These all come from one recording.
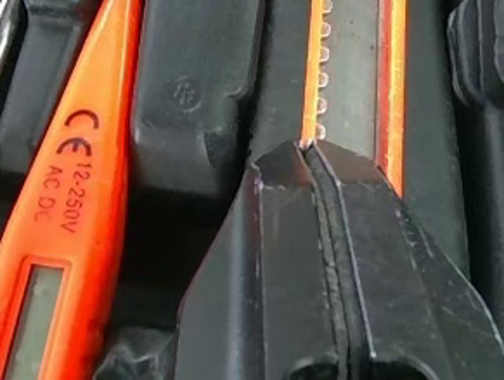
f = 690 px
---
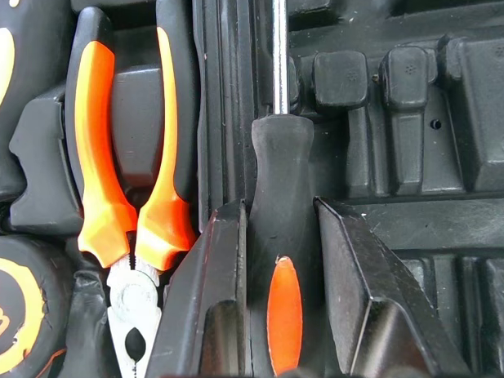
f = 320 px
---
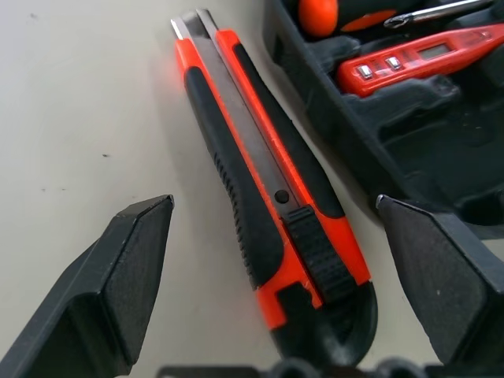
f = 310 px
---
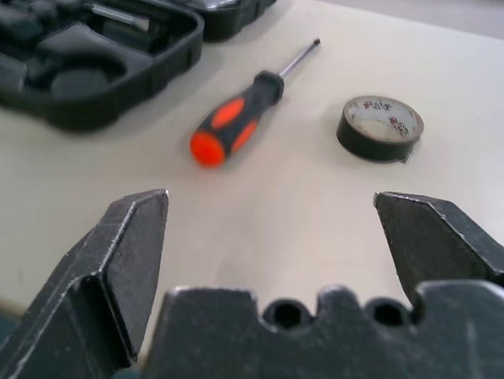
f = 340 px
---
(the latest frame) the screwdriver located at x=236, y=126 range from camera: 0.212 meters
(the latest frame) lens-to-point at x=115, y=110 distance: 0.218 meters
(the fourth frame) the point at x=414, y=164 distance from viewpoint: 0.229 meters
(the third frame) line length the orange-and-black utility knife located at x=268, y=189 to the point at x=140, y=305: 0.059 meters
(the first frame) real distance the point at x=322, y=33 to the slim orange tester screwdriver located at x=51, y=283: 0.056 meters
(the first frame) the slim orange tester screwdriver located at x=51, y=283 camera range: 0.097 meters
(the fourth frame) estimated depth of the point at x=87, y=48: 0.246 meters
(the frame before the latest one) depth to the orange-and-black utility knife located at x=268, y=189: 0.113 meters
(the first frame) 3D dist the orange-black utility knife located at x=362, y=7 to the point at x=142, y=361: 0.065 meters
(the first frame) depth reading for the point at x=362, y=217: 0.073 meters
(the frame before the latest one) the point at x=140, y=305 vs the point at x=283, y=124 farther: the point at x=283, y=124
